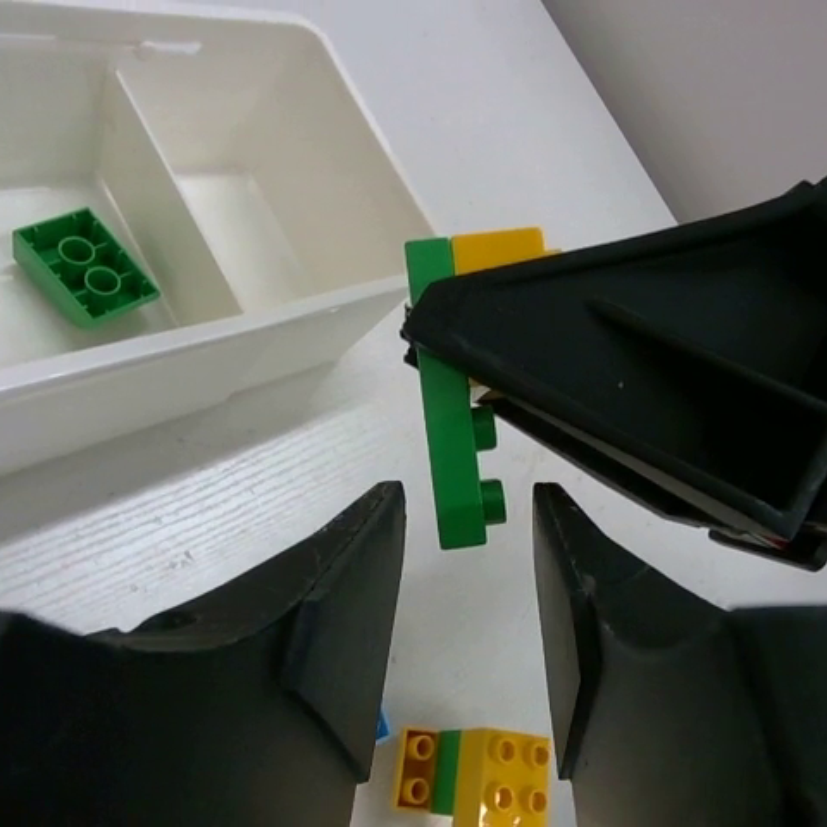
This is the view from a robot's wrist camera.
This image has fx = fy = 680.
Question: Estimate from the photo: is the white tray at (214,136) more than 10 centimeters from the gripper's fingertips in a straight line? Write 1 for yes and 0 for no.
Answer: 1

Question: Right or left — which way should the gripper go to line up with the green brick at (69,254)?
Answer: Left

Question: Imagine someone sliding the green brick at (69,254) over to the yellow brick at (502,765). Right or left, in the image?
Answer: Right

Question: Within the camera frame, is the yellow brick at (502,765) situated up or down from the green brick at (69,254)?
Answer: Down

